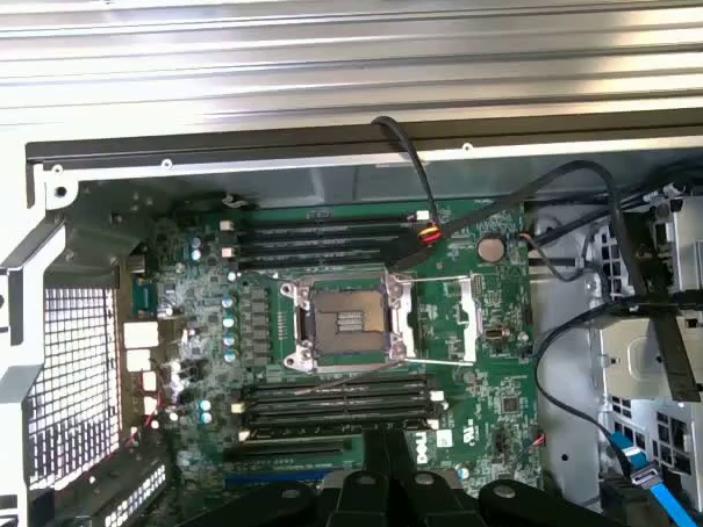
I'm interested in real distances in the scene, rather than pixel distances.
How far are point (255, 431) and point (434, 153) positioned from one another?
24.3cm

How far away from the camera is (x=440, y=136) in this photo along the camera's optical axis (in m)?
0.212

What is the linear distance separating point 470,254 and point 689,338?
0.152 m

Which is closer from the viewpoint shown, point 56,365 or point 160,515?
point 56,365

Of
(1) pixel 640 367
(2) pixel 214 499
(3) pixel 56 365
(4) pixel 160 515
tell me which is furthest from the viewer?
(2) pixel 214 499

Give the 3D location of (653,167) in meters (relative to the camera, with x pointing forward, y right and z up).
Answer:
(0.288, 0.192, 0.061)

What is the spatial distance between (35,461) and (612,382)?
0.316 meters

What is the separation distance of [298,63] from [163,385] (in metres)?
0.284

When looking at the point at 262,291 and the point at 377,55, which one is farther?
the point at 377,55

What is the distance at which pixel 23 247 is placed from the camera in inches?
8.35

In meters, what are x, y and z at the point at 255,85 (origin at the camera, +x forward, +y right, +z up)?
(0.385, -0.081, 0.150)

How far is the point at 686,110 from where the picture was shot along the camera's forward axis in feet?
0.703

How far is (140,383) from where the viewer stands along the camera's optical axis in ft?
1.099

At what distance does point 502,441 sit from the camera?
354mm

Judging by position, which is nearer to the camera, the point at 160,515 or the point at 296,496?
the point at 296,496

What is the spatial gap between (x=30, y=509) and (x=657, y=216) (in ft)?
1.278

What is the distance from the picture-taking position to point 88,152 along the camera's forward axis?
20.8 cm

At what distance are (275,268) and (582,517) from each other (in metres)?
0.291

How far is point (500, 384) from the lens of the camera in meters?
0.358

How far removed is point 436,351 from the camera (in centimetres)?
35.8

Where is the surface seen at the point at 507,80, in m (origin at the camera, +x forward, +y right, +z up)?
(0.390, 0.133, 0.156)

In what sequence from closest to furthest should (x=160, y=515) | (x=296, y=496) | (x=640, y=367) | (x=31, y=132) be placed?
1. (x=296, y=496)
2. (x=640, y=367)
3. (x=160, y=515)
4. (x=31, y=132)

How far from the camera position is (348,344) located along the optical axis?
35.4 cm
